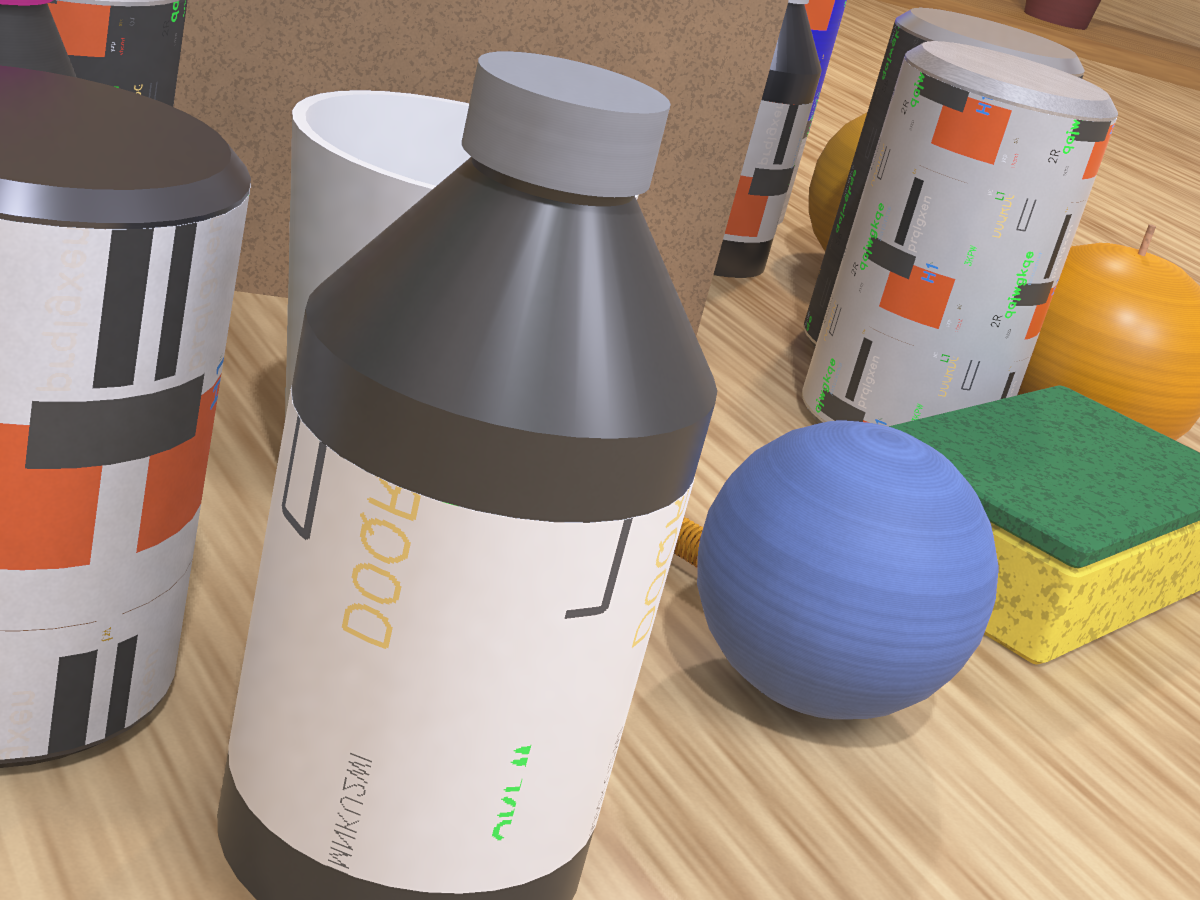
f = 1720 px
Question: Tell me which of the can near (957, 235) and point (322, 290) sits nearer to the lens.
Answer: Point (322, 290).

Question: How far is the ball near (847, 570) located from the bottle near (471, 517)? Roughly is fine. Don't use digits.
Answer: One hundred twenty-two millimetres.

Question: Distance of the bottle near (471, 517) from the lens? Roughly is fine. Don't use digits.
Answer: Two hundred fifty-four millimetres.

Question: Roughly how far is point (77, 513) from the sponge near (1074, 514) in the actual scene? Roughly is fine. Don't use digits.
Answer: Two hundred sixty-one millimetres.

